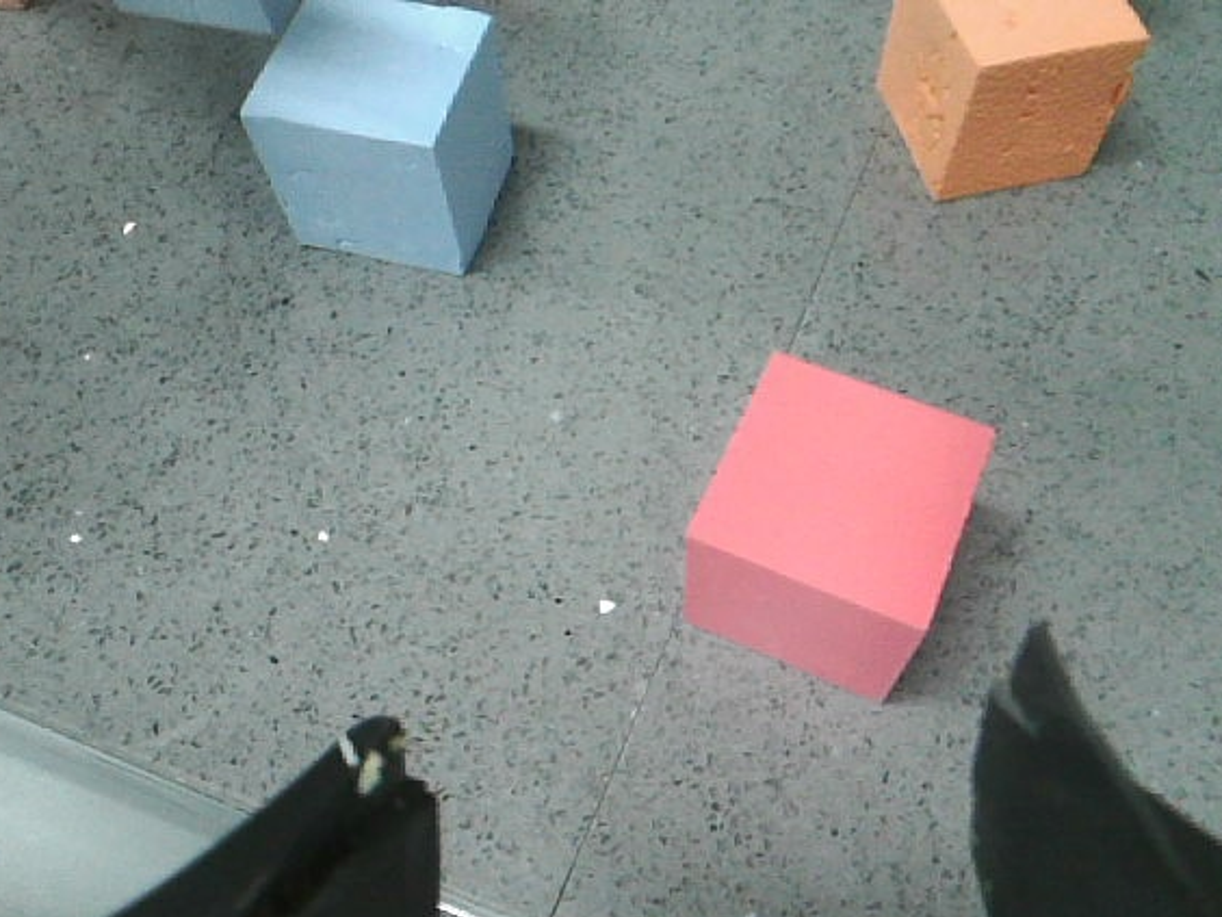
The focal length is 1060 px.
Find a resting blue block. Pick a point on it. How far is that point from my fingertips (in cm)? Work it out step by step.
Where the fingertips would meet: pixel (702, 788), depth ~ 11.7 cm
Resting blue block: pixel (375, 120), depth ~ 32.3 cm
Ahead = object depth - fingertip depth = 32.3 - 11.7 = 20.6 cm
Right of the fingertips ~ -9.3 cm
Down from the fingertips ~ -14.4 cm
Straight-line distance = sqrt(ahead**2 + right**2 + down**2) = sqrt(20.6**2 + (-9.3)**2 + (-14.4)**2) = 26.8 cm
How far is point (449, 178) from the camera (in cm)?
33.8
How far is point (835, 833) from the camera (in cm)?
28.3
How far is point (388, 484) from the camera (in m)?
0.331
